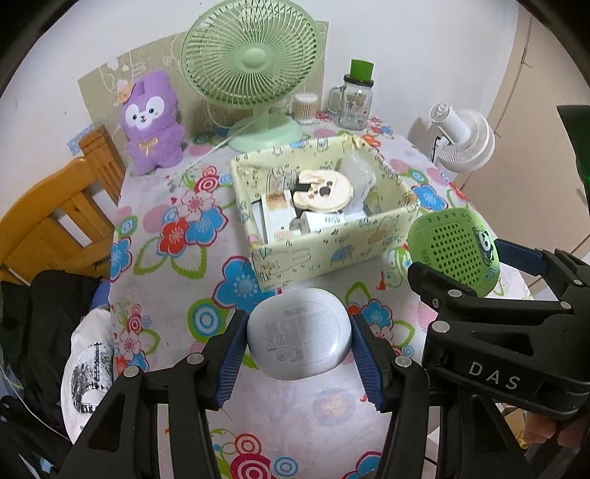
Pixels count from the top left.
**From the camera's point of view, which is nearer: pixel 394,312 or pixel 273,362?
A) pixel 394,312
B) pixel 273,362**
B

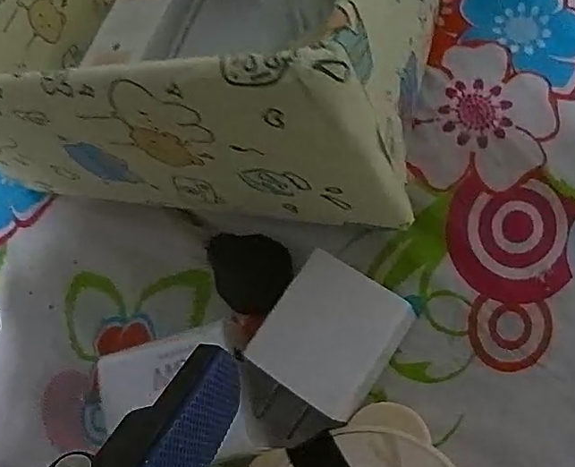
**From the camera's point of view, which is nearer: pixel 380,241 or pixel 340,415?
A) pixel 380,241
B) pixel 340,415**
B

